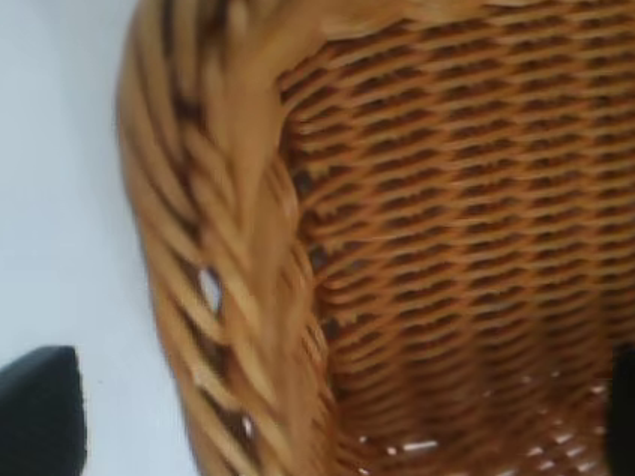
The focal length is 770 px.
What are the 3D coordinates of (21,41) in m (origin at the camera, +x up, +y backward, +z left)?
(0.043, -0.176, 0.065)

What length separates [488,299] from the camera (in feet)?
0.712

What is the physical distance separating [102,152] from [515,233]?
11.0cm

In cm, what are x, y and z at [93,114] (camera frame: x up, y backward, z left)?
(2.9, -18.5, 5.2)

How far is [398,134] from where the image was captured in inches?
7.54

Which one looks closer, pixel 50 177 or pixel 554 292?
pixel 50 177

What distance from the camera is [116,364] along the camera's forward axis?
19.9 cm

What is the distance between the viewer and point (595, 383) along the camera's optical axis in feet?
0.776

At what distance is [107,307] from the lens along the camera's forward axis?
195 mm

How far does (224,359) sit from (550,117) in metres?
0.122

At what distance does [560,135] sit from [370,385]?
0.085 meters

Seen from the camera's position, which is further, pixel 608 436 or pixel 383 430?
pixel 383 430

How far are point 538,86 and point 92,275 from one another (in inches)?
4.81

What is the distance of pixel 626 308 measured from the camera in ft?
0.762

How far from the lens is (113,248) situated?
0.631 ft

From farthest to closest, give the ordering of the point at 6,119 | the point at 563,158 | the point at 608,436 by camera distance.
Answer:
the point at 563,158, the point at 6,119, the point at 608,436

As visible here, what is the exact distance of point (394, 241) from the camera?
7.94 inches

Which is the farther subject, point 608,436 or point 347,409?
point 347,409

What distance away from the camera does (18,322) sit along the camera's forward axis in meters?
0.189

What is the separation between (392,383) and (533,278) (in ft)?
0.165

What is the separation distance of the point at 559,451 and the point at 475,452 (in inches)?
0.98

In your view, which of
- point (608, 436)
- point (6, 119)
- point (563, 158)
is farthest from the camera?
point (563, 158)

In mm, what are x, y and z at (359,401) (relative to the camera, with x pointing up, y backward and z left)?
(-45, -215, -12)
